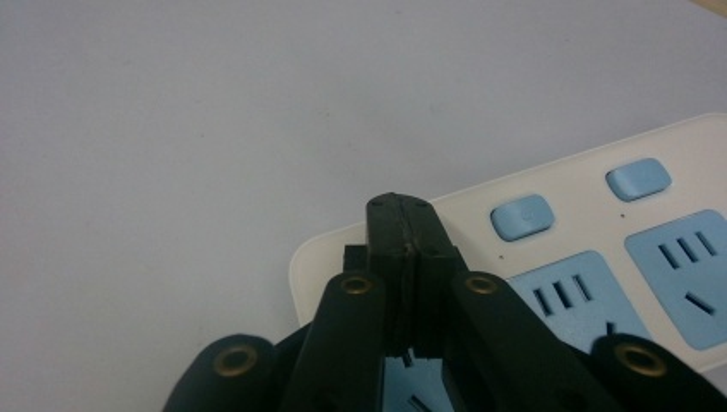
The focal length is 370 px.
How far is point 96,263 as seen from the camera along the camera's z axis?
14.4cm

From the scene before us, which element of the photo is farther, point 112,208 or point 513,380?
point 112,208

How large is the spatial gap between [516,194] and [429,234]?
0.168 ft

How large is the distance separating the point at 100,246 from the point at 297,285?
9.3 cm

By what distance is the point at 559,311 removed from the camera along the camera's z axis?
104 mm

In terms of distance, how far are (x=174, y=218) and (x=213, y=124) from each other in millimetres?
47

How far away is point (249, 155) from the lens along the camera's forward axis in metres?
0.16

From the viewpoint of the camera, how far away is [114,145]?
16.6 centimetres

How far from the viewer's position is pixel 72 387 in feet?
0.42

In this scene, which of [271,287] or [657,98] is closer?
[271,287]

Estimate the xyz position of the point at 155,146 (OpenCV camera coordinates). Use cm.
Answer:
(-9.2, -2.6, 16.5)

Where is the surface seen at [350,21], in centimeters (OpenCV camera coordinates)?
(-0.6, -9.5, 19.2)

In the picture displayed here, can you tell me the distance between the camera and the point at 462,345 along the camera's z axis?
2.60 inches

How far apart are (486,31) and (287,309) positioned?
16.2 cm

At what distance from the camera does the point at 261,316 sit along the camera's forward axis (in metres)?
0.14

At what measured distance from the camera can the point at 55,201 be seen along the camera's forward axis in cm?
15.5

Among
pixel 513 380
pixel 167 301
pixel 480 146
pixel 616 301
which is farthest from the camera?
pixel 480 146
